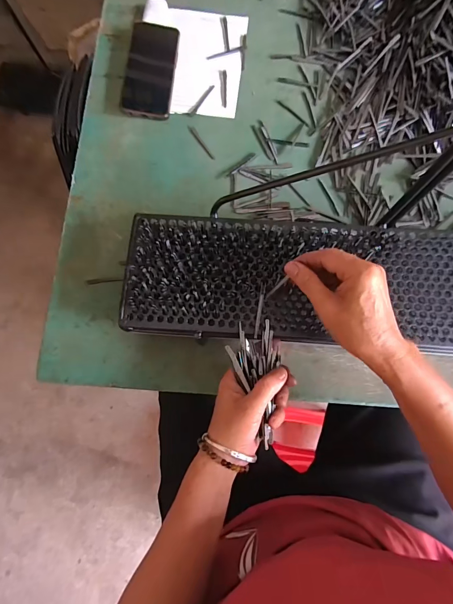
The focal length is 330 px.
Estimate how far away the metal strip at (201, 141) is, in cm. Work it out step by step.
Edge pixels: (189, 125), (212, 160)
Actual size parallel to the image plane ≈ 6.4 cm
Apparent size = √((212 − 189)² + (160 − 125)²) = 42 px
Distance from the camera = focal length × actual size / apparent size = 330 × 6.4 / 42 = 50.3 cm
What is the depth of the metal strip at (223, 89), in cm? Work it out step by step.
Edge pixels: (223, 69), (223, 107)
Actual size parallel to the image plane ≈ 6.0 cm
Apparent size = 107 − 69 = 38 px
Distance from the camera = focal length × actual size / apparent size = 330 × 6.0 / 38 = 52.1 cm
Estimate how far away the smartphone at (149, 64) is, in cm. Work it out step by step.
Edge pixels: (156, 24), (142, 117)
Actual size parallel to the image plane ≈ 14.9 cm
Apparent size = √((156 − 142)² + (117 − 24)²) = 94 px
Distance from the camera = focal length × actual size / apparent size = 330 × 14.9 / 94 = 52.3 cm
